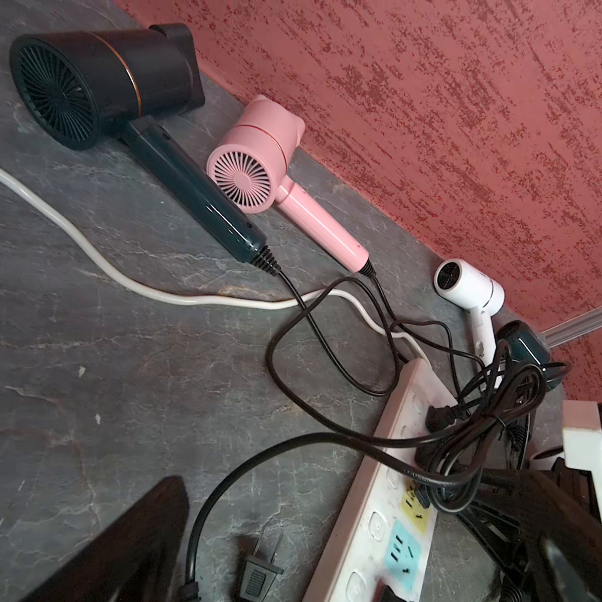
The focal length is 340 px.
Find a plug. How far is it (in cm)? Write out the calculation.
Location: (259, 573)
Edges: (244, 563), (283, 572)
Apparent span = sqrt((283 - 244)^2 + (572 - 563)^2) = 40 px
Actual span ≈ 2.4 cm
Depth = focal length * actual span / apparent span = 340 * 2.4 / 40 = 20.4 cm
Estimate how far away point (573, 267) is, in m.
0.71
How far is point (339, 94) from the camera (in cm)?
46.0
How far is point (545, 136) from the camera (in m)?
0.50
